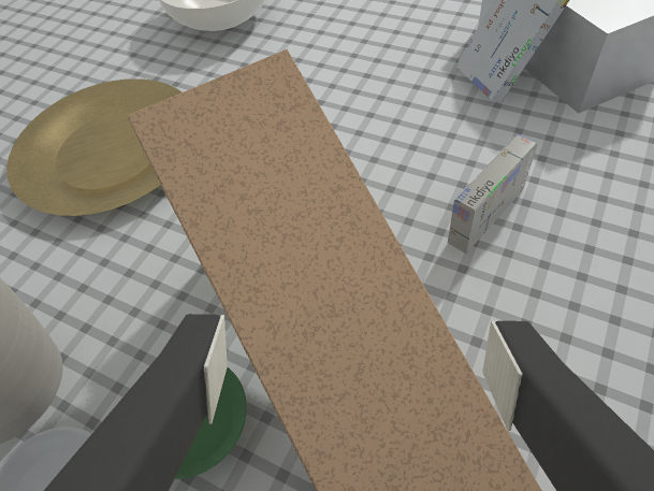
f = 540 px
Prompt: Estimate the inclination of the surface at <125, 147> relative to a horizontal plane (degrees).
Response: roughly 0°

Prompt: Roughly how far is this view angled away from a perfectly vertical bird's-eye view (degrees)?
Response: roughly 36°

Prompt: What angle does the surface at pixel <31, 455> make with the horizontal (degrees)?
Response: roughly 48°

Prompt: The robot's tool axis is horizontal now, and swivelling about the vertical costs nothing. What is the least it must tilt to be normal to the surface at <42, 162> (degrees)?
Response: roughly 65°

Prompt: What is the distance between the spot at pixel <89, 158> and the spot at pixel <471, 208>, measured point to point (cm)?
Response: roughly 32 centimeters

